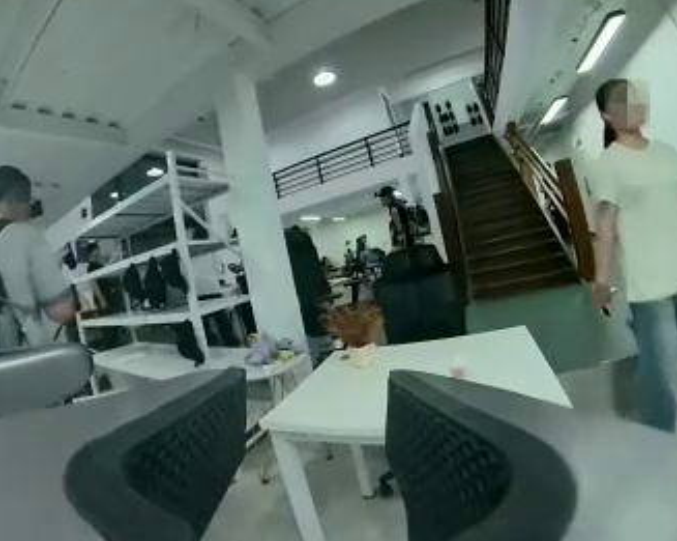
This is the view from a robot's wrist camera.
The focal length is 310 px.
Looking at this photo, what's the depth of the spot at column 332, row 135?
about 712 cm
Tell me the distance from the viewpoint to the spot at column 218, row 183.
about 193 cm
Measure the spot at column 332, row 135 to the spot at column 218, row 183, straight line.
about 588 cm
